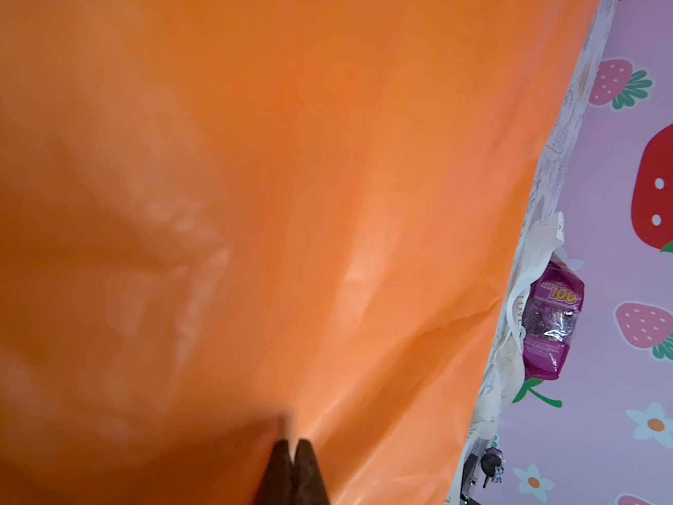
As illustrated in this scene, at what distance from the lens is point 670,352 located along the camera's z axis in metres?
0.578

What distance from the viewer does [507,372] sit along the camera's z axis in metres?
0.462

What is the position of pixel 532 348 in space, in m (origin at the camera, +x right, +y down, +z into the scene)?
(0.290, 0.136, 0.557)

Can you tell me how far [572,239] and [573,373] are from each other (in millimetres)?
216

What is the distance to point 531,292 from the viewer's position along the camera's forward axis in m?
0.556

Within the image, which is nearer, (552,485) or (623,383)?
(623,383)

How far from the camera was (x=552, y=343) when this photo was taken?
0.546 metres

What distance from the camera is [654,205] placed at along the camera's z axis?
579mm

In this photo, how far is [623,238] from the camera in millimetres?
600

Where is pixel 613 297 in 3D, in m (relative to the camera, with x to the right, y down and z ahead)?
(0.437, 0.068, 0.609)

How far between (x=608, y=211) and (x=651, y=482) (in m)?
0.399

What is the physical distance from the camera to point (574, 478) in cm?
65.1

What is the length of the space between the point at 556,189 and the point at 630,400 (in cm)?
35.1

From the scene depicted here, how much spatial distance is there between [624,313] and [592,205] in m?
0.166

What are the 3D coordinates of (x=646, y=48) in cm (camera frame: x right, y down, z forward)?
(44.9, -28.0, 57.3)

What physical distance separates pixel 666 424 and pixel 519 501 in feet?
0.901

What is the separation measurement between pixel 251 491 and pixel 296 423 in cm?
2.6

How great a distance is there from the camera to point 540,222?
1.388 feet

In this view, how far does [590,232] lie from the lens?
2.031 ft
